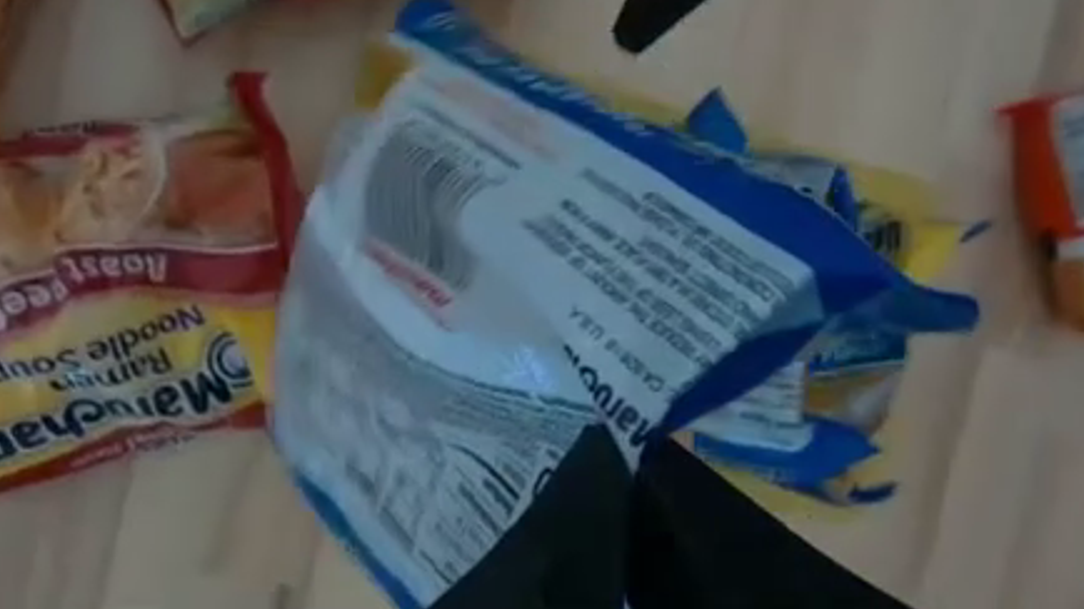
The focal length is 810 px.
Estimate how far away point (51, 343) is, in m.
0.246
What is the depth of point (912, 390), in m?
0.361
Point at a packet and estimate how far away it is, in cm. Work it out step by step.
Position in the image: (81, 255)
Endpoints: (51, 131), (133, 450)
Apparent size = sqrt((133 - 51)^2 + (450 - 131)^2) = 329 px
True size ≈ 10.4 cm
Depth = focal length * true size / apparent size = 810 * 10.4 / 329 = 25.6 cm
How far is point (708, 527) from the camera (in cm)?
7.5
